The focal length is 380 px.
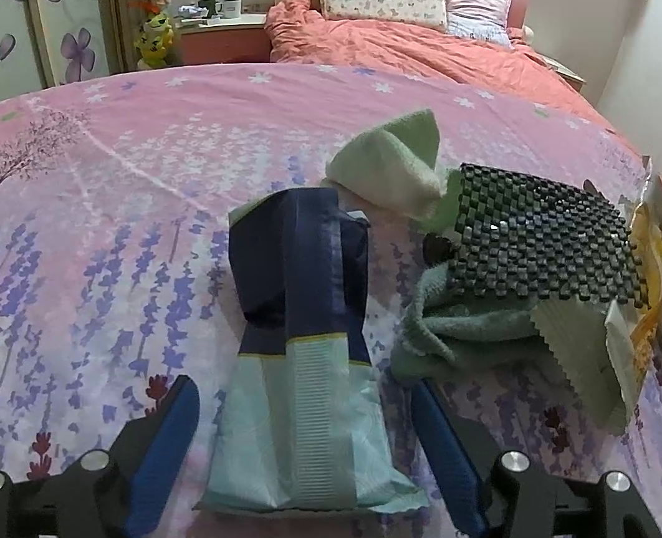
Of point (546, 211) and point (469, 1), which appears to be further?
point (469, 1)

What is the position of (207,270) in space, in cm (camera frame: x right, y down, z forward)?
(-5.2, 0.0, 15.6)

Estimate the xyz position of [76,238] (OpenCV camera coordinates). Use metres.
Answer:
(-0.126, -0.017, 0.161)

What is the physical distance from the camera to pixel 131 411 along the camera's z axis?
0.111 m

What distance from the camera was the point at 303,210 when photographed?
4.85 inches

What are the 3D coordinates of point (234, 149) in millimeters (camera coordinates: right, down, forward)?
(-58, -73, 221)

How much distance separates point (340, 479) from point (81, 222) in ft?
0.572

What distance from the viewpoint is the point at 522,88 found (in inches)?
50.21

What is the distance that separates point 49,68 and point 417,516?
166.7 cm

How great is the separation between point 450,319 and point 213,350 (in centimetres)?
8.4

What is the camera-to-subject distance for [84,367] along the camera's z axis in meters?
0.118

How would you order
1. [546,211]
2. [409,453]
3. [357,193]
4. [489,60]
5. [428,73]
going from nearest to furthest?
[409,453] → [546,211] → [357,193] → [428,73] → [489,60]

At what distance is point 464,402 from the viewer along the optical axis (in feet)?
0.422

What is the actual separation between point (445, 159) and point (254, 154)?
4.90 inches

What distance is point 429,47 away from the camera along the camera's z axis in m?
1.458

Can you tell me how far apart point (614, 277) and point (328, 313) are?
0.103m

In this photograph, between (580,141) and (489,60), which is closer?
(580,141)

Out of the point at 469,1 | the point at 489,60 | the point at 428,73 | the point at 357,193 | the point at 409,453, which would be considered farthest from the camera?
the point at 469,1

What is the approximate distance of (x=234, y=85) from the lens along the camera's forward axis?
0.293 meters

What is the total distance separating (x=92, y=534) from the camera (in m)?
0.045

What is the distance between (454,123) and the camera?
28.8cm

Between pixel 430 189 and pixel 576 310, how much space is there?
7.3cm

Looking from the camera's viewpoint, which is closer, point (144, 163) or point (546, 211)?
point (546, 211)
